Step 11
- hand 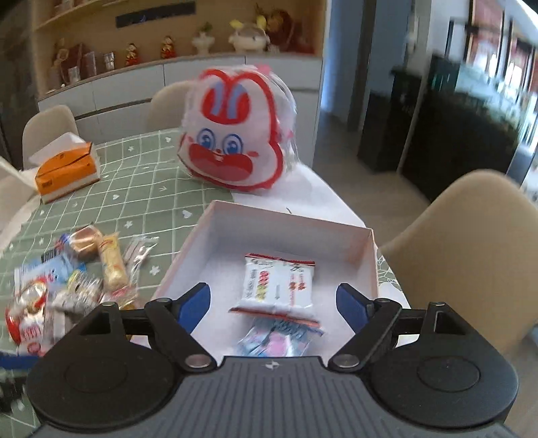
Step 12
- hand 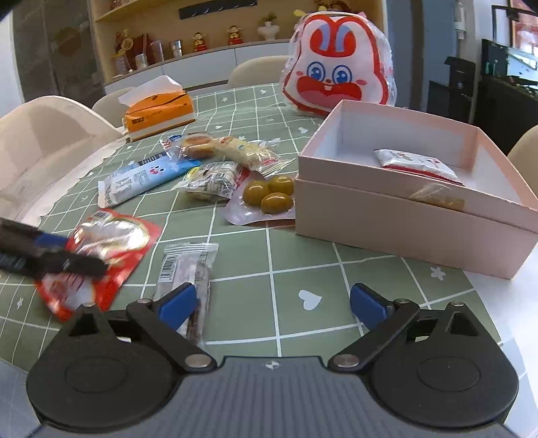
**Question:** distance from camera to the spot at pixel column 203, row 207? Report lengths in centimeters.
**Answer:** 24.4

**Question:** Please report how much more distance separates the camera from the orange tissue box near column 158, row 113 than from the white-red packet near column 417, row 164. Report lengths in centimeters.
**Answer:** 25.2

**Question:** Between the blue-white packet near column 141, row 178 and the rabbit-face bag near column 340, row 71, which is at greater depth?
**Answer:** rabbit-face bag

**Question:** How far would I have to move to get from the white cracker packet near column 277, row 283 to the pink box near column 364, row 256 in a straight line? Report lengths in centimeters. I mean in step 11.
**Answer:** 11.3

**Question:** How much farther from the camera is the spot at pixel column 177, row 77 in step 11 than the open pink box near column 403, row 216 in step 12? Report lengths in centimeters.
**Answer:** 88.6

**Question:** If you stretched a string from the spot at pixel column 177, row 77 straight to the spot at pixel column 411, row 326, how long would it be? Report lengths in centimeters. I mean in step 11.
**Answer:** 135.2

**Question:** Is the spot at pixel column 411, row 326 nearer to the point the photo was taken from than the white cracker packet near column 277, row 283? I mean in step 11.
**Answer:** yes

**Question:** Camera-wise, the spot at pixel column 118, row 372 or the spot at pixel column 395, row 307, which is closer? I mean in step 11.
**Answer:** spot at pixel column 118, row 372

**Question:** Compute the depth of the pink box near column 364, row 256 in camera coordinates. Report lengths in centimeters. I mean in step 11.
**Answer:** 28.9

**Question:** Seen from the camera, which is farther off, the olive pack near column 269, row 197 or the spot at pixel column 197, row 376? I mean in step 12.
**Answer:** olive pack near column 269, row 197

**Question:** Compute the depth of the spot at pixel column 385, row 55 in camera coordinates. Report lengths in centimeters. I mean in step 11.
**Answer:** 204.5

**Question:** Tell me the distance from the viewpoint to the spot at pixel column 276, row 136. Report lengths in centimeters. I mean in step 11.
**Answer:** 36.1

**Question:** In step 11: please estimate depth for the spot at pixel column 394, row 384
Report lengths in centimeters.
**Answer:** 4.4

